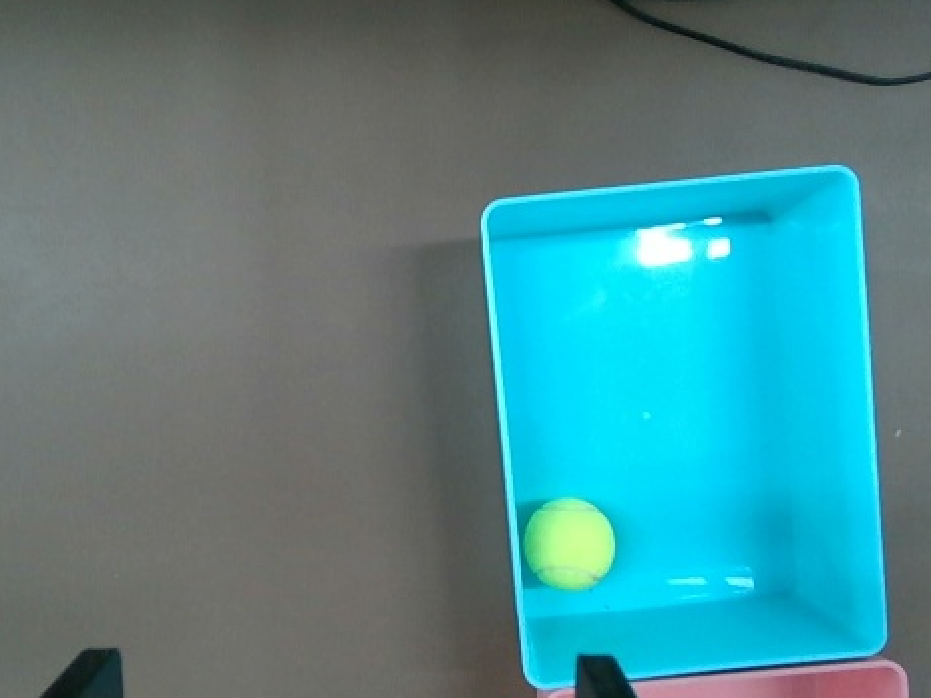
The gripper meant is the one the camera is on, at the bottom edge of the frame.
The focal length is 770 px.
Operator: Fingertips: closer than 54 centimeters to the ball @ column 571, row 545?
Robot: yes
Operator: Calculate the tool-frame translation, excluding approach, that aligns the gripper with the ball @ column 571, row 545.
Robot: 13.0 centimeters to the right; 9.1 centimeters down
